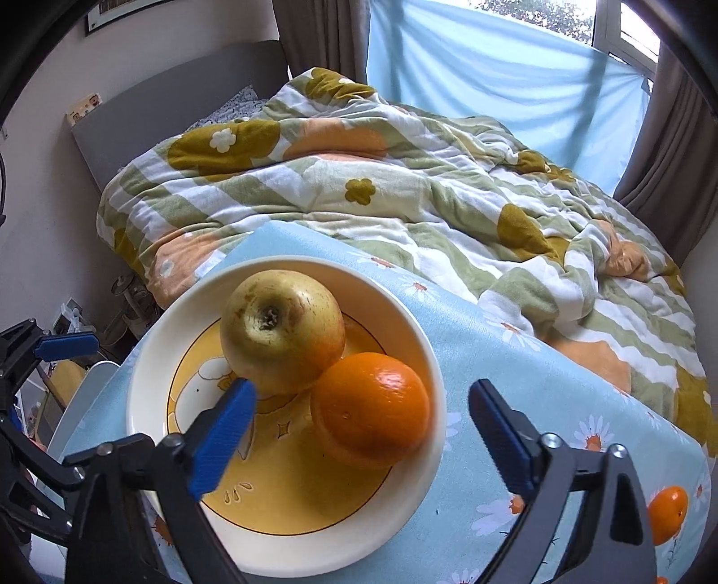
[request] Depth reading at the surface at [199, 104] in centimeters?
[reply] 76.8 centimetres
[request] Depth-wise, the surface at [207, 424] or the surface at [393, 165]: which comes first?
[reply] the surface at [207, 424]
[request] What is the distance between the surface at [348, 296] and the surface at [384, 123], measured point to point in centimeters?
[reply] 61.6 centimetres
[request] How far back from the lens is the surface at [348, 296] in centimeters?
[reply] 17.8 centimetres
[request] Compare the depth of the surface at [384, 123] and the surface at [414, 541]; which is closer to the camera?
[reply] the surface at [414, 541]
